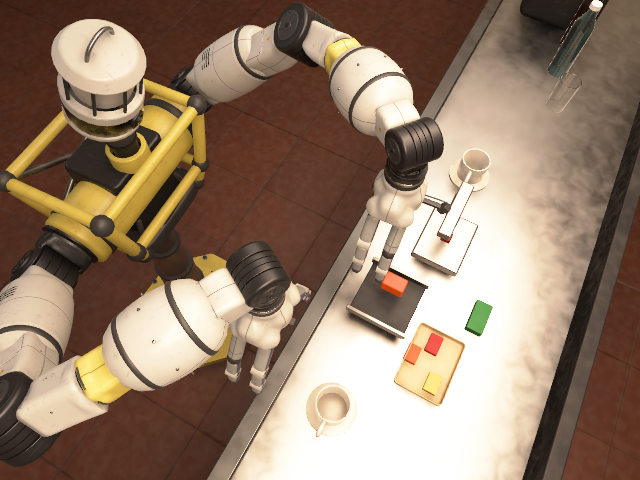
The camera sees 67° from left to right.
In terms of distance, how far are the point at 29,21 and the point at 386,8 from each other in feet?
8.281

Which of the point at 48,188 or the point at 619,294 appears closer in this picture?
the point at 619,294

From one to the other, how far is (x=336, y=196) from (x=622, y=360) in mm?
1679

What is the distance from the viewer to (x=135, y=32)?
337.5cm

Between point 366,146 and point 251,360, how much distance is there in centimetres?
144.6

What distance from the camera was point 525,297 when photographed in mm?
1367

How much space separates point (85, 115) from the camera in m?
1.016

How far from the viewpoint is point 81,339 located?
237.3 centimetres

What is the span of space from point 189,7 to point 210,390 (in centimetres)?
271.4

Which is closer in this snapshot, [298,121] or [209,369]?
[209,369]

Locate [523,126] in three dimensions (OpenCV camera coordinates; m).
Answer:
(0.693, -0.386, 1.658)

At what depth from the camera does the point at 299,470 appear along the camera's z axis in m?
1.148

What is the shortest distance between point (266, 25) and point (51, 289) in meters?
2.881

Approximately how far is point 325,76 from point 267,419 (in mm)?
2549

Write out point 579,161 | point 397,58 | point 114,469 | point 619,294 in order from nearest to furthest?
point 579,161
point 114,469
point 619,294
point 397,58

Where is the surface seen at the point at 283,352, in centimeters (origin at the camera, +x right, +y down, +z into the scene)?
(-9.3, 28.8, 124.6)

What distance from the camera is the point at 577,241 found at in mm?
1456

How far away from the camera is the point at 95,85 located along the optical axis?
93.1 centimetres

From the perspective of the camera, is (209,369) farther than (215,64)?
Yes

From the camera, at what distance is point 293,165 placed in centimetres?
289.0

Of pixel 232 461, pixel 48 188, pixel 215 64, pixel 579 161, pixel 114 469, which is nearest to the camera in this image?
pixel 232 461

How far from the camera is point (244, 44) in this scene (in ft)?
4.160

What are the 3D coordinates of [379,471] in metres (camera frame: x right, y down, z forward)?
(0.141, 0.547, 1.152)
